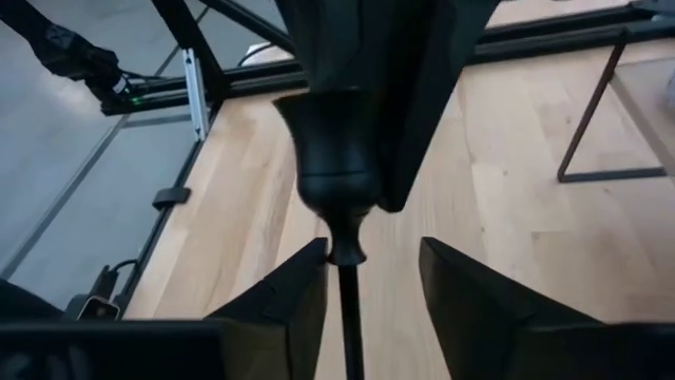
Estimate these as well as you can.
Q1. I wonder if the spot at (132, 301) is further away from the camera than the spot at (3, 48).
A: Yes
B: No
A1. B

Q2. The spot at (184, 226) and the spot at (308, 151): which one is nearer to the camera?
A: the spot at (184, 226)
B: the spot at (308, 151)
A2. B

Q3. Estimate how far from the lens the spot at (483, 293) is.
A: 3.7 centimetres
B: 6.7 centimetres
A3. B

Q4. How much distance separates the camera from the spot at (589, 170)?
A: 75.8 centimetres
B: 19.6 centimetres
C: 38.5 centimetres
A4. C

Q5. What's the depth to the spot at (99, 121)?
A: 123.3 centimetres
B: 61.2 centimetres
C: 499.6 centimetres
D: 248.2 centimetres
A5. D

